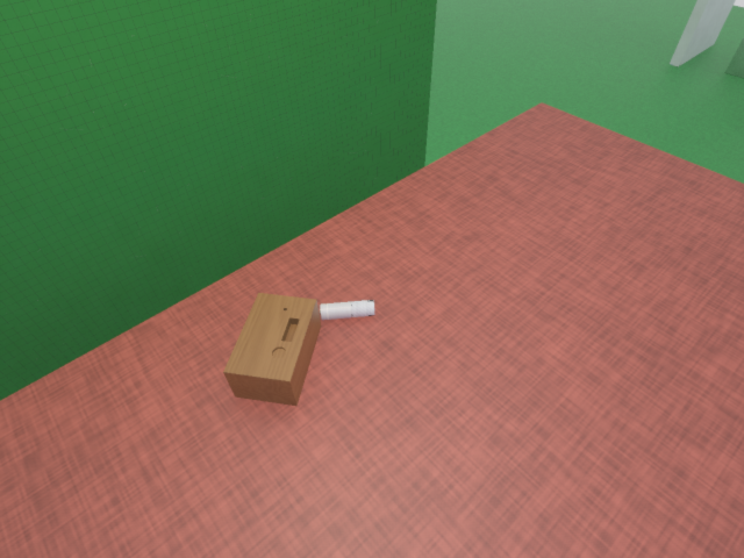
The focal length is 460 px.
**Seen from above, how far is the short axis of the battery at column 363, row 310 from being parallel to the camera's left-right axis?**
approx. 86 degrees

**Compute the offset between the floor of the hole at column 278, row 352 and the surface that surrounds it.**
approx. 3 mm

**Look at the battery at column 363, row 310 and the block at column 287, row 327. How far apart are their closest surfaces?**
approx. 5 mm

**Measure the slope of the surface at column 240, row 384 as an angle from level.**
approx. 90 degrees

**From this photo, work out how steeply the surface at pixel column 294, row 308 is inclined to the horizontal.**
approx. 0 degrees

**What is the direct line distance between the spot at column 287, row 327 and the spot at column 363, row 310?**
approx. 106 mm

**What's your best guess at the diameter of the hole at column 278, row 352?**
approx. 16 mm

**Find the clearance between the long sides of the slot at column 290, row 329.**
approx. 12 mm

